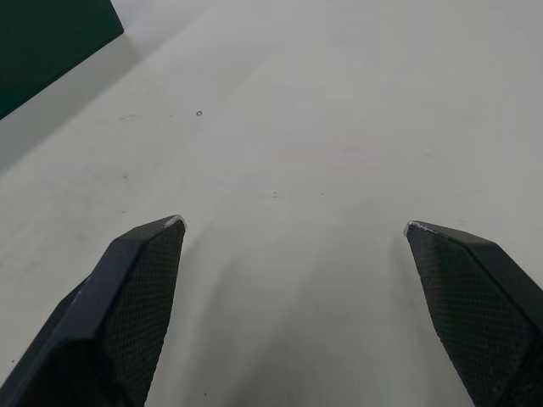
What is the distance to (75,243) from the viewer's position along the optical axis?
0.416ft

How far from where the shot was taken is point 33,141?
168mm

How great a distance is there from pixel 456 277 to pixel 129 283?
7.1 centimetres

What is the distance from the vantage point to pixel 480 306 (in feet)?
0.222

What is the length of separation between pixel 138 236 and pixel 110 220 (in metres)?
0.067

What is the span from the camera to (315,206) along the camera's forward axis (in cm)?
12.5

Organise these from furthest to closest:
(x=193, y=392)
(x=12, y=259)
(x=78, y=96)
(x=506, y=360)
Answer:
1. (x=78, y=96)
2. (x=12, y=259)
3. (x=193, y=392)
4. (x=506, y=360)

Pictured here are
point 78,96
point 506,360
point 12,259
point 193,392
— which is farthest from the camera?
point 78,96

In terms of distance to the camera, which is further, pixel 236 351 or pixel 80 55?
pixel 80 55

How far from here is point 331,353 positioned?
0.095m

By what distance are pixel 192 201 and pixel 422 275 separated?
3.44 inches

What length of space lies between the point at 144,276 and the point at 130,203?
2.94 inches

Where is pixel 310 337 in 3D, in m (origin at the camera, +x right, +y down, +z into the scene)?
(0.012, 0.040, 0.099)

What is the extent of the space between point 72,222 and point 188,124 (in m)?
0.068

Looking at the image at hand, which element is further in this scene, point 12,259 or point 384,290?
point 12,259

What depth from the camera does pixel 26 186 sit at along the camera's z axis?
0.487 feet

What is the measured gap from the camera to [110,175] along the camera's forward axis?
0.147 m

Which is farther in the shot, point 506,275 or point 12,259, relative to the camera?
point 12,259

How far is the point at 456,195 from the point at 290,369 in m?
0.085

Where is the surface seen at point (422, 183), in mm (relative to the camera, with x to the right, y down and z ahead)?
(58, -8, 127)

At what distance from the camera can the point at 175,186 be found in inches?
5.47

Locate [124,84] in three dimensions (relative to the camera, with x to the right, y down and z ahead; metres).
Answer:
(-0.084, -0.069, 0.190)

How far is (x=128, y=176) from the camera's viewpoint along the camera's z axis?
0.478ft
